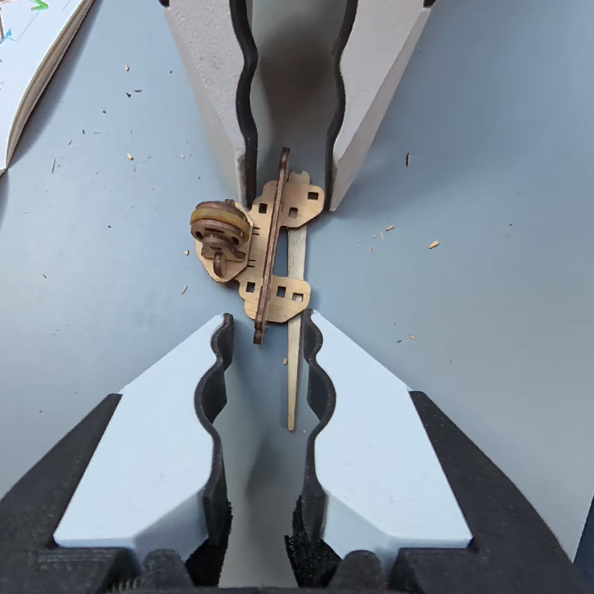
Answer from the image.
**Question:** How far into the scene is point (119,241), counting from the camera?
[a] 16.1 cm
[b] 10.5 cm
**Answer:** [a]

**Question:** Less than 30 cm from the camera: is that where the grey bench near (90,269) is?
[a] Yes
[b] No
**Answer:** [a]

**Question:** Compute the depth of point (421,461) in camera coordinates.
[a] 4.2 cm
[b] 1.3 cm
[c] 2.3 cm
[d] 7.4 cm
**Answer:** [d]

**Question:** Which is further into the scene, the small round hub near (219,234) or point (504,224)?
[a] point (504,224)
[b] the small round hub near (219,234)
**Answer:** [a]

**Question:** Between the slim pale stick near (293,368) and point (421,461), how far is it?
[a] 4.0 cm
[b] 8.2 cm
**Answer:** [b]

